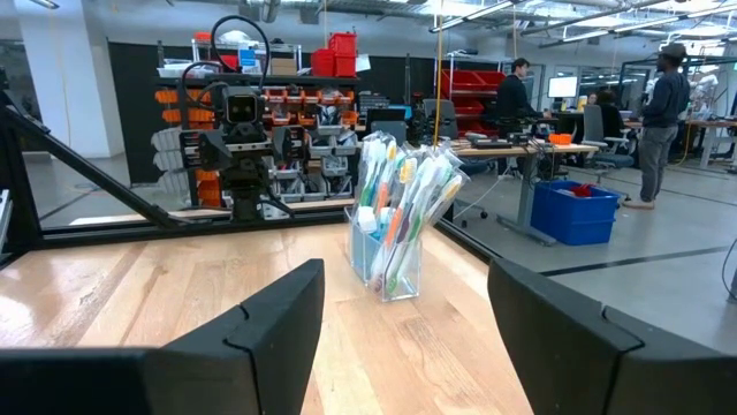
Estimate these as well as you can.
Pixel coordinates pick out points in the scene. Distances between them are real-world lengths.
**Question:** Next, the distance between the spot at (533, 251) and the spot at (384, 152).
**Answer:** I get 2538 millimetres.

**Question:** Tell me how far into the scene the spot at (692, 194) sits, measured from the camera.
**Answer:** About 4401 millimetres from the camera.

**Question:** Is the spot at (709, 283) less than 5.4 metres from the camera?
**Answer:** yep

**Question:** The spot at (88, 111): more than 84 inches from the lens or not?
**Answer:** yep

